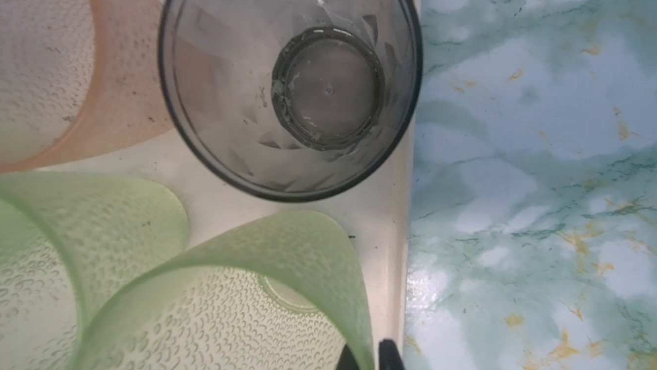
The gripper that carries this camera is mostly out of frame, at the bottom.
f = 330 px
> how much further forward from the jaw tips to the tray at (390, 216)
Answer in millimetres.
Something like 83 millimetres.
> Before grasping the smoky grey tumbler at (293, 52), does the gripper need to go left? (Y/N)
Y
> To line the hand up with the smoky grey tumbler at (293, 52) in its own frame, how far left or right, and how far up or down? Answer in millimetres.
You'd move 34 millimetres to the left and 63 millimetres up.
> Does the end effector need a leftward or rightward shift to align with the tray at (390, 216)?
Right, no doubt.
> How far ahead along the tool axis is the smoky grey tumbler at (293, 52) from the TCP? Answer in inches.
Close to 4.2 inches.
